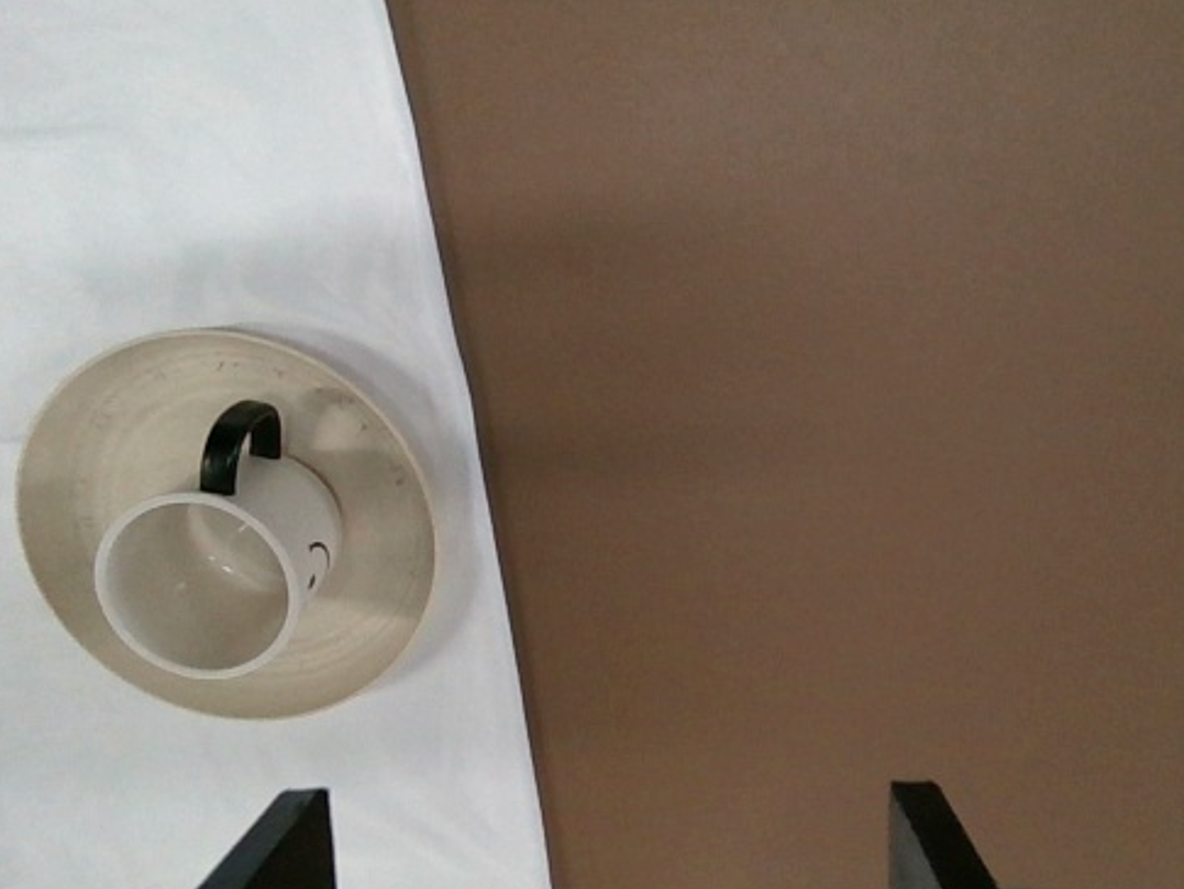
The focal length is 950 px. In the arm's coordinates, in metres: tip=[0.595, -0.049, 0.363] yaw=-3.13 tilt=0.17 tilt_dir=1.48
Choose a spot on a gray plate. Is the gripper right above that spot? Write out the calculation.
Gray plate: at (377, 555)
Going straight down, the gripper lands at: (659, 377)
Gap right in the picture: about -0.161 m
Gap up in the picture: about -0.099 m
Picture right, in the arm's axes = (cos(yaw), sin(yaw)) = (cos(-3.13), sin(-3.13)) = (-1.000, -0.012)
Picture up, in the arm's axes = (-sin(yaw), cos(yaw)) = (0.012, -1.000)
Move = gap right * picture right + gap up * picture up = -0.161 * (-1.000, -0.012) + (-0.099) * (0.012, -1.000) = (0.160, 0.101) m
Target = tip + move = (0.595, -0.049) + (0.160, 0.101) = (0.755, 0.052) m
Length of the move = sqrt(0.160^2 + 0.101^2) = 0.189 m
Lined up (within 0.02 m)? 0.189 >= 0.02, so no
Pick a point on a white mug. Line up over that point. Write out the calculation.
White mug: at (191, 584)
Going straight down, the gripper lands at: (659, 377)
Gap right in the picture: about -0.261 m
Gap up in the picture: about -0.110 m
Picture right, in the arm's axes = (cos(yaw), sin(yaw)) = (cos(-3.13), sin(-3.13)) = (-1.000, -0.012)
Picture up, in the arm's axes = (-sin(yaw), cos(yaw)) = (0.012, -1.000)
Move = gap right * picture right + gap up * picture up = -0.261 * (-1.000, -0.012) + (-0.110) * (0.012, -1.000) = (0.260, 0.113) m
Target = tip + move = (0.595, -0.049) + (0.260, 0.113) = (0.855, 0.064) m
Length of the move = sqrt(0.260^2 + 0.113^2) = 0.283 m
Lined up already (within 0.02 m)? 0.283 >= 0.02, so no
